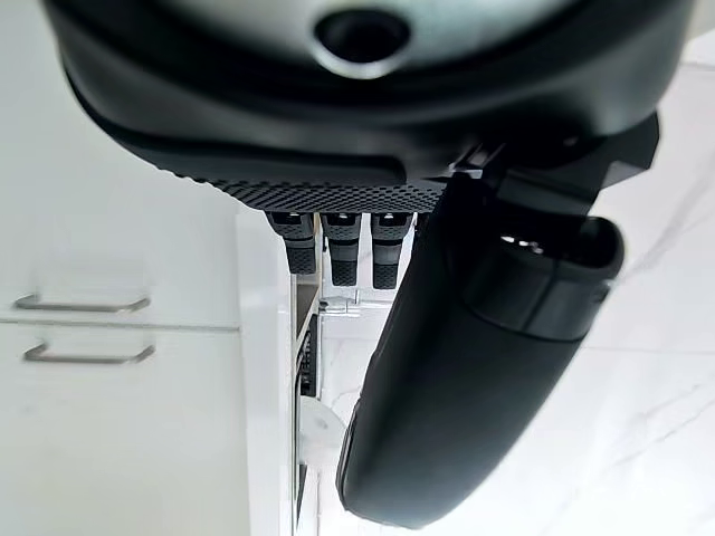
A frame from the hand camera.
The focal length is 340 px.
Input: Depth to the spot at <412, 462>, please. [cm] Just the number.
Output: 8.5
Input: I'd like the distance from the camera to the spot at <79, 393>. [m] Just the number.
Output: 0.413
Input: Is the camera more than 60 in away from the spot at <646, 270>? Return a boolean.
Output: false
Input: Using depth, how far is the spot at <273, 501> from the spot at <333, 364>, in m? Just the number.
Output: 0.504
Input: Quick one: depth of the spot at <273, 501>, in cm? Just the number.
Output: 44.9
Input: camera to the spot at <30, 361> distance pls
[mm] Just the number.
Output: 400
